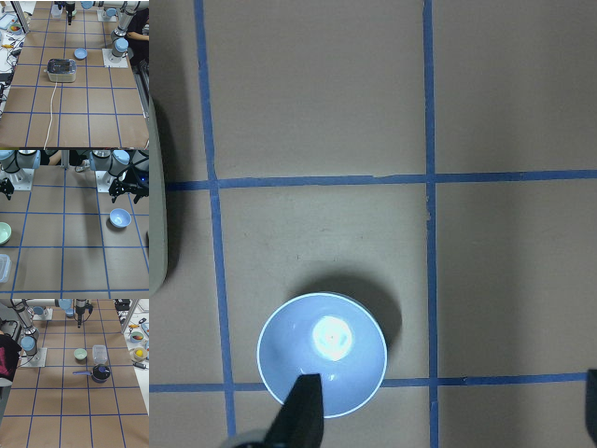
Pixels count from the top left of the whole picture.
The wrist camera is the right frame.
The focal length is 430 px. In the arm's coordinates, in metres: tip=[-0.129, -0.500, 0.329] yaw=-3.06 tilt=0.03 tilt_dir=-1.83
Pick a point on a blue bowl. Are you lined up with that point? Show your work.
Blue bowl: pixel (322, 354)
Going straight down, the gripper lands at: (426, 253)
Offset right in the image ≈ -0.120 m
Offset up in the image ≈ -0.119 m
Image right, in the arm's axes = (cos(yaw), sin(yaw)) = (cos(-3.06), sin(-3.06)) = (-0.997, -0.082)
Image up, in the arm's axes = (-sin(yaw), cos(yaw)) = (0.082, -0.997)
Move = offset right × image right + offset up × image up = -0.120 × (-0.997, -0.082) + (-0.119) × (0.082, -0.997) = (0.110, 0.128) m
New position = tip + move = (-0.129, -0.500) + (0.110, 0.128) = (-0.019, -0.372) m
Distance to move = √(0.110² + 0.128²) = 0.169 m
Lined up (within 0.02 m)? 0.169 ≥ 0.02, so no
